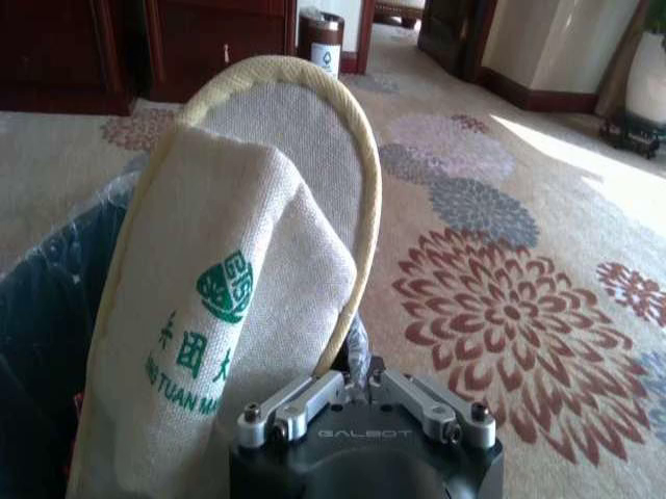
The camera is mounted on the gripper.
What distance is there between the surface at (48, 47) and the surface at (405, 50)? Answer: 229 centimeters
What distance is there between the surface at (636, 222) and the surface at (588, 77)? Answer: 127 centimeters
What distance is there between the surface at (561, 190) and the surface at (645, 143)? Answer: 88 centimeters
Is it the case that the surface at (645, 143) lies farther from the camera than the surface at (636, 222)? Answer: yes
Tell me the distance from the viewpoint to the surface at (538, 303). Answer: 84 centimeters
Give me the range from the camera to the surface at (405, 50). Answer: 269 centimeters
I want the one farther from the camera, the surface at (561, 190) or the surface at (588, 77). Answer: the surface at (588, 77)
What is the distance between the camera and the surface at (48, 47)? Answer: 109 centimeters
